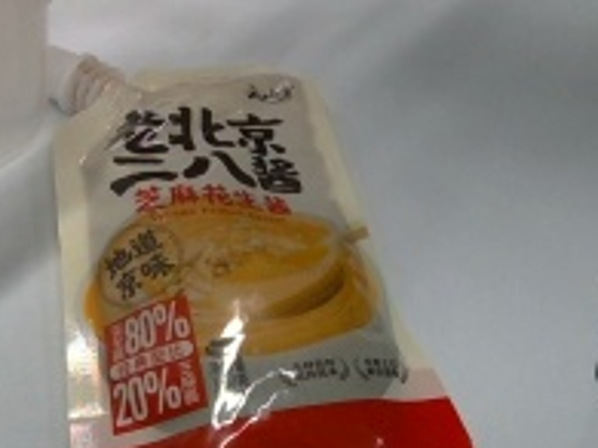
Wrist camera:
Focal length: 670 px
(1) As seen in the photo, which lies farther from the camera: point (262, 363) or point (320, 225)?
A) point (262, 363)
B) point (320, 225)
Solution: B
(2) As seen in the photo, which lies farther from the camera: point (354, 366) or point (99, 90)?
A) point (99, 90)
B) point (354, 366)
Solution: A
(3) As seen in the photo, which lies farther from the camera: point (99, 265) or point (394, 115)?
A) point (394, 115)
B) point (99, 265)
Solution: A
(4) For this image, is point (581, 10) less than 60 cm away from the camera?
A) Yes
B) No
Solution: A
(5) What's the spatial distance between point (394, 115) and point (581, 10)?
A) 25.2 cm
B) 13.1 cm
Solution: B
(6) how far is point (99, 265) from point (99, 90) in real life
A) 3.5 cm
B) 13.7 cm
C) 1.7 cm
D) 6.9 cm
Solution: D
